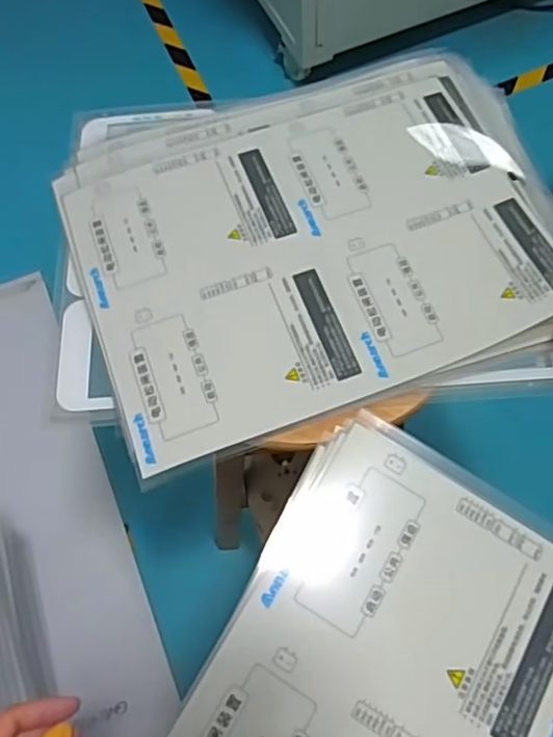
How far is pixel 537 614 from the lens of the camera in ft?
1.331

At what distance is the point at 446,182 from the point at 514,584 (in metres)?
0.336

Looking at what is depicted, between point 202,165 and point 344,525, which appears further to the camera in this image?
point 202,165

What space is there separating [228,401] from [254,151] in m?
0.243

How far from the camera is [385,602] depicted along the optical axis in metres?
0.404

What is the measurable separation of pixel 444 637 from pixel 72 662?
837 mm

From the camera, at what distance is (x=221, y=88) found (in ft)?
5.055

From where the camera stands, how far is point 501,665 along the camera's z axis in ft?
1.295

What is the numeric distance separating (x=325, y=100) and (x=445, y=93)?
0.376 ft

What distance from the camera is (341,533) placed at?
0.413 m

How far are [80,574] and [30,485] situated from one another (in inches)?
6.91

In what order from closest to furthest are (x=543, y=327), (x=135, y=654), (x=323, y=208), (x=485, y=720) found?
1. (x=485, y=720)
2. (x=543, y=327)
3. (x=323, y=208)
4. (x=135, y=654)

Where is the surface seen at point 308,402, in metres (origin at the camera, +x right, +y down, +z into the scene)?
(0.024, 0.026, 0.495)

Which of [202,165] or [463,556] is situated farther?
[202,165]

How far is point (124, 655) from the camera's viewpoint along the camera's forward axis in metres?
1.053

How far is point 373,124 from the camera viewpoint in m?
0.593

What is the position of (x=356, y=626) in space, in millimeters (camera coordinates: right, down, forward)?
(48, 156, 399)

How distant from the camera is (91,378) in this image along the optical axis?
527mm

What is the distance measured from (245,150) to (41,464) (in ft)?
2.549

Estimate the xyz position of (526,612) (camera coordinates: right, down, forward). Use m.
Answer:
(0.157, 0.153, 0.407)

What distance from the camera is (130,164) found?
1.932 feet

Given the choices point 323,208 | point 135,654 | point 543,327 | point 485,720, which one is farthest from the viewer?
point 135,654

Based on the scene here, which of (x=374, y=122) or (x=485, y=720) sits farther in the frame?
(x=374, y=122)
